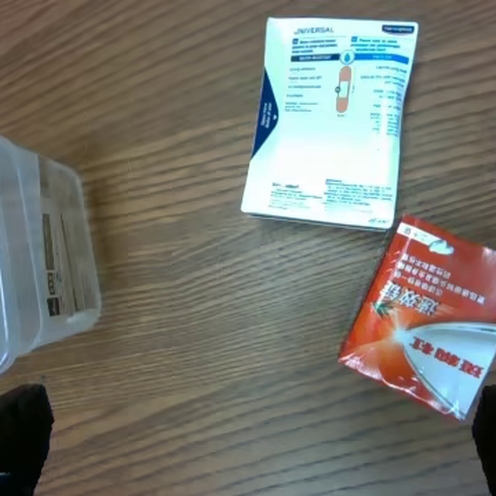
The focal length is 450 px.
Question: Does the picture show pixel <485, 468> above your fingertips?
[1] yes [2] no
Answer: [2] no

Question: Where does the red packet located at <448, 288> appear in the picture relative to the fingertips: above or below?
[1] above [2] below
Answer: [1] above

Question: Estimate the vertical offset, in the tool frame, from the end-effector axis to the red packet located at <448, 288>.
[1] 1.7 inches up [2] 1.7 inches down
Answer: [2] 1.7 inches down

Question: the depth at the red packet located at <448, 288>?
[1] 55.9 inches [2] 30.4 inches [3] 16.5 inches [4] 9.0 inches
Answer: [4] 9.0 inches

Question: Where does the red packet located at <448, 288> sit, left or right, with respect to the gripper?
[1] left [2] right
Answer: [2] right

